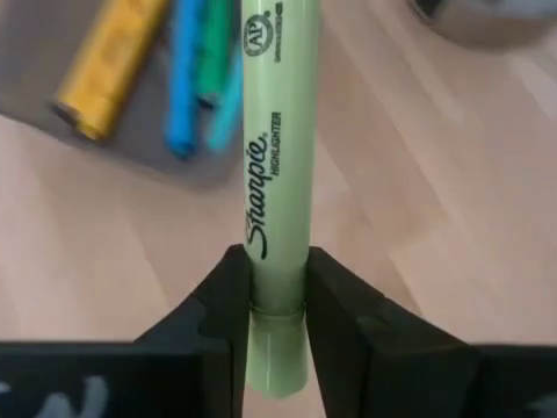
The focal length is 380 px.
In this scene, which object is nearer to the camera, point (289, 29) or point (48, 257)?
point (289, 29)

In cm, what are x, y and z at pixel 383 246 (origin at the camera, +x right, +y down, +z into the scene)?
(6.9, 2.5, 26.2)

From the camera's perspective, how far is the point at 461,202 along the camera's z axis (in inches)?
10.73

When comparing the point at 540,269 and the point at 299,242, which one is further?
the point at 540,269

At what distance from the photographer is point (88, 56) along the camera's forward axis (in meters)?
0.25

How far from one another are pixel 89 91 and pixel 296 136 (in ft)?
0.73

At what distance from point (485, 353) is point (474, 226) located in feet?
0.84

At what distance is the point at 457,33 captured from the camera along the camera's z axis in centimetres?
28.2

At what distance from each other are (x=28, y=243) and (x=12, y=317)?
1.94 inches

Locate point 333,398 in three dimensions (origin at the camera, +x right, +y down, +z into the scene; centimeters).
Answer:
(1.2, 4.1, 8.2)

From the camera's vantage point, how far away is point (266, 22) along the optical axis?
0.266ft

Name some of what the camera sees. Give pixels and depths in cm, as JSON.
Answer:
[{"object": "yellow-green highlighter", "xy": [276, 174], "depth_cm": 9.0}]

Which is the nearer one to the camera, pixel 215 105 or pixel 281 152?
pixel 281 152

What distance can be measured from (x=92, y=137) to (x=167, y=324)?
0.763 ft

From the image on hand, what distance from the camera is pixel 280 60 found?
0.273 ft

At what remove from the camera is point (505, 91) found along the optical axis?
0.970 feet

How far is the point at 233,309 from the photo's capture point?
0.07 m

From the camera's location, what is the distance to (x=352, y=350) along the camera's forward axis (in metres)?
0.07
